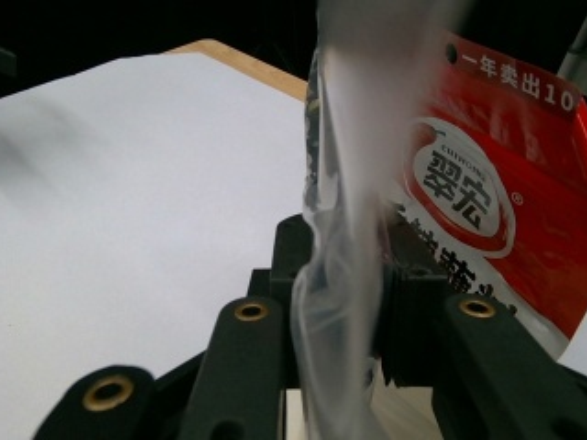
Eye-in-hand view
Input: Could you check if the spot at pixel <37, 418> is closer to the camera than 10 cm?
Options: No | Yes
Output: No
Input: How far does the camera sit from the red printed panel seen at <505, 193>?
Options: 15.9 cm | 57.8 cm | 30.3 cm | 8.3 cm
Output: 15.9 cm
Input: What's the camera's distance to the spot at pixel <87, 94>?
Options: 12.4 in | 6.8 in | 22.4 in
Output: 22.4 in
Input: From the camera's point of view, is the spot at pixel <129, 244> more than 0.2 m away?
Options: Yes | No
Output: Yes
